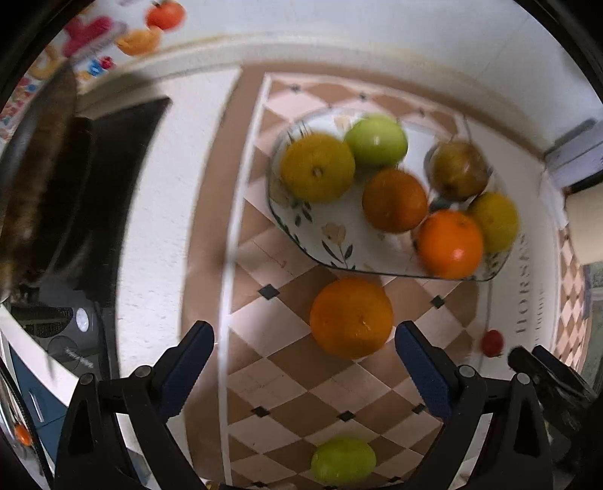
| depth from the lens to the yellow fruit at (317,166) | 14.6 cm. |
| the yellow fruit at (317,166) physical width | 5.5 cm. |
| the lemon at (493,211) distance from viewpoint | 15.0 cm. |
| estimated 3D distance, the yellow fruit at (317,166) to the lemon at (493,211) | 16.1 cm. |
